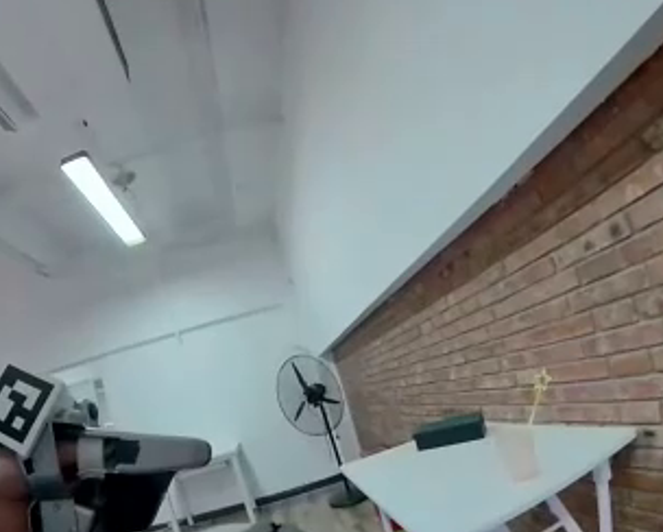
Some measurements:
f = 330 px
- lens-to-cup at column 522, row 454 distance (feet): 2
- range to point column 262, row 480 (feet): 9
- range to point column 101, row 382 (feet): 10
